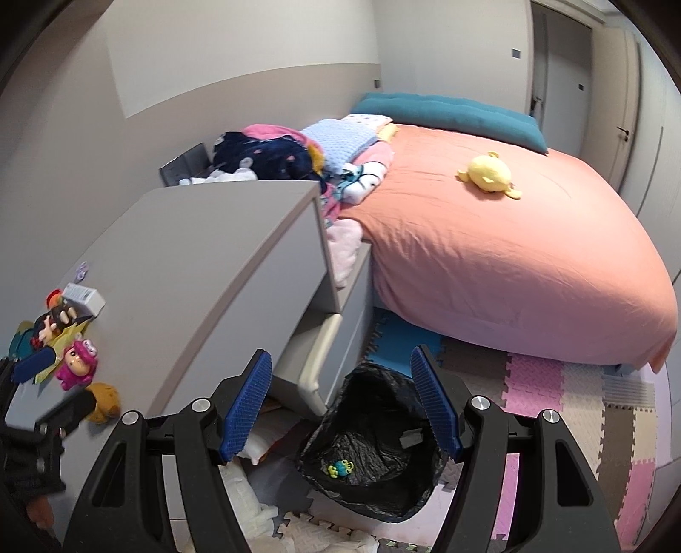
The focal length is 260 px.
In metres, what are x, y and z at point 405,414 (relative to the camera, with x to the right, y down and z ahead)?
(0.201, 0.394, 0.727)

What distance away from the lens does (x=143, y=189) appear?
49.7cm

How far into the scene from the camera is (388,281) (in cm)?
82.6

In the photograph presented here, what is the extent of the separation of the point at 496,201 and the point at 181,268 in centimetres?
97.1

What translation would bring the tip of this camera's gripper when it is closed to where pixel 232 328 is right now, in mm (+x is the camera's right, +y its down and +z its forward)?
(-114, 7, 127)

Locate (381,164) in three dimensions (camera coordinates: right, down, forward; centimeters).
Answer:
(15.7, -46.2, 90.7)

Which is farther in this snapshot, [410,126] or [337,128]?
[410,126]

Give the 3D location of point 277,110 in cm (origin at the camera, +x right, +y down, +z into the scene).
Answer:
(-26.3, -73.8, 89.4)

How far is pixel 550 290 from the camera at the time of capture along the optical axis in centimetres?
60.8

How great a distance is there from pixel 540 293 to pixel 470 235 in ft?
0.96

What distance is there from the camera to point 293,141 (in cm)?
58.9

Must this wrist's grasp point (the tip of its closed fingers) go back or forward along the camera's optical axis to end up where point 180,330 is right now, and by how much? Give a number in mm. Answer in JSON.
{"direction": "forward", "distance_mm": 80}

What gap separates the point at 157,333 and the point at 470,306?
81.7 centimetres

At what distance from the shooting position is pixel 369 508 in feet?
1.41

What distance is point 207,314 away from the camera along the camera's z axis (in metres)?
0.22

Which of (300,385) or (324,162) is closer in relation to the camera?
(300,385)

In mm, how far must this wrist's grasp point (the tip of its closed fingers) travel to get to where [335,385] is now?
609

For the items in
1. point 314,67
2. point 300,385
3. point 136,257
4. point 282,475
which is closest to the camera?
point 136,257

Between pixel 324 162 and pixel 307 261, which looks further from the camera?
pixel 324 162

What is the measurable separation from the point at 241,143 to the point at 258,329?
559 millimetres

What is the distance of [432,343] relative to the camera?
974 mm

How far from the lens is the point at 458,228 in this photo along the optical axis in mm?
713

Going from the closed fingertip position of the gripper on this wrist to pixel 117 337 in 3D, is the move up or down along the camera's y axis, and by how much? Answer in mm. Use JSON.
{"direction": "down", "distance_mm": 20}

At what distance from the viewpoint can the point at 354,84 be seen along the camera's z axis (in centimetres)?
149.8

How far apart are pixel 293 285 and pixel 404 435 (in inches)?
25.83

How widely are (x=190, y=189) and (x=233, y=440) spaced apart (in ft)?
1.73

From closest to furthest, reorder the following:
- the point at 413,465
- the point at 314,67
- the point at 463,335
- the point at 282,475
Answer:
1. the point at 413,465
2. the point at 282,475
3. the point at 463,335
4. the point at 314,67
